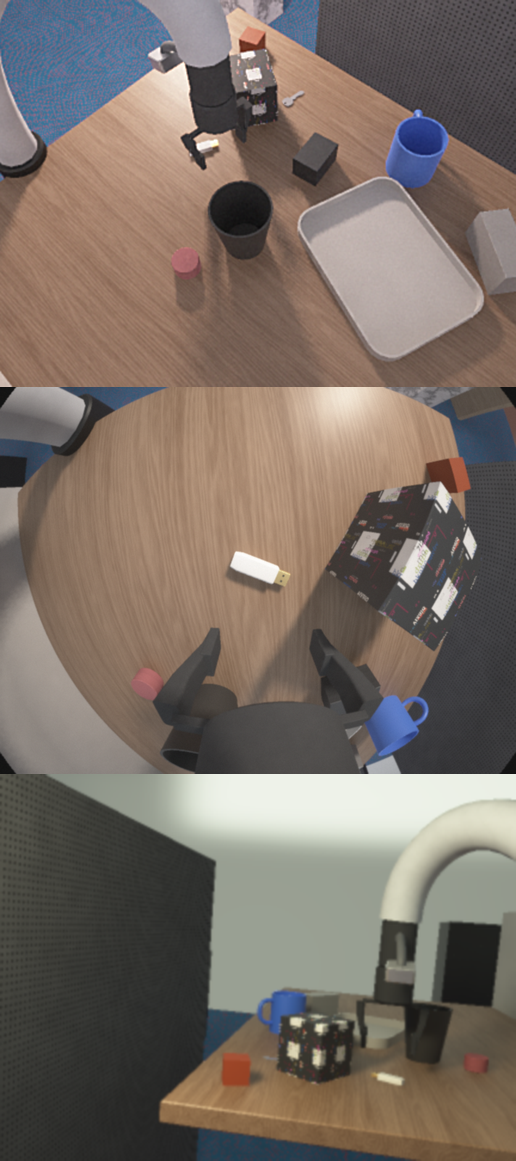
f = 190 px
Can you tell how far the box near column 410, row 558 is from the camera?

0.078 meters

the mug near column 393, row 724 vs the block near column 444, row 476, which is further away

The mug

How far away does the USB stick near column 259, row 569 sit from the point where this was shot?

0.164 meters

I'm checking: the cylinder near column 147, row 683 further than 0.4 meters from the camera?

No

